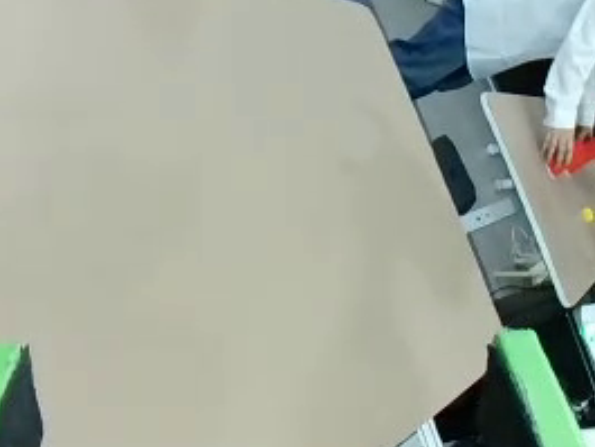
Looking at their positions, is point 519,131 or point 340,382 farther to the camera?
point 519,131

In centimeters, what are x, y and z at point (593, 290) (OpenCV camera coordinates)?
(91.0, 22.0, 240.1)

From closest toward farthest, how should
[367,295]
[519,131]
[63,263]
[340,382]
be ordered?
1. [63,263]
2. [340,382]
3. [367,295]
4. [519,131]

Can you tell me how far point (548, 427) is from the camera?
0.126m

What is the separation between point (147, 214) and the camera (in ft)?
2.182

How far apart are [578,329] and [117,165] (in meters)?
1.652

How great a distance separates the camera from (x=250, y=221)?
2.565 ft

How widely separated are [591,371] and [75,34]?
1.709 m

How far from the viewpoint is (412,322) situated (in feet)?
3.213

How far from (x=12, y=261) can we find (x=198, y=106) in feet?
0.991

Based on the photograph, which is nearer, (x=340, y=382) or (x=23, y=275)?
(x=23, y=275)

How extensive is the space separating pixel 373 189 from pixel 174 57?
35.6 centimetres

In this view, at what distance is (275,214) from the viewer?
0.821 m

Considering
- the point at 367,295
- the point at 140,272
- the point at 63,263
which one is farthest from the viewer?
the point at 367,295

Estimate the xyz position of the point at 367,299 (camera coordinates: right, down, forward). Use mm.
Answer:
(78, 86, 907)

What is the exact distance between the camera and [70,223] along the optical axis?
591 mm

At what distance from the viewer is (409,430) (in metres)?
0.875

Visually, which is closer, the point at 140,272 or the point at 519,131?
the point at 140,272

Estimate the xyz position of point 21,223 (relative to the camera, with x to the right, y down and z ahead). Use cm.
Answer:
(-19.3, 0.2, 55.1)

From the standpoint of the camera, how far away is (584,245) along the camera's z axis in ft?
7.380

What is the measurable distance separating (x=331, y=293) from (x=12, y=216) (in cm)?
39.5

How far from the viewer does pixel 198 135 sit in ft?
2.508

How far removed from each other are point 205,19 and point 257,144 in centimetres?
14.9
